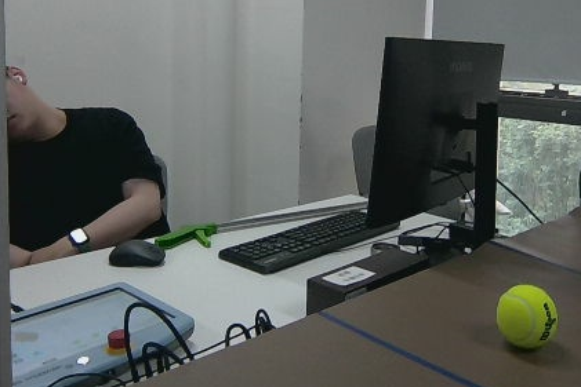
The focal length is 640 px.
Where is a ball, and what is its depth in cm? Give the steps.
Pixel: (526, 309)
Edge pixels: (527, 284), (527, 347)
Size in pixels = 347 - 284 = 63 px
Real size ≈ 7.2 cm
Depth = focal length * real size / size in pixels = 640 * 7.2 / 63 = 73.1 cm
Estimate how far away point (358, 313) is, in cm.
84.9
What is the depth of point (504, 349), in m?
0.76
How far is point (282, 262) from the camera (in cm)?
127.2
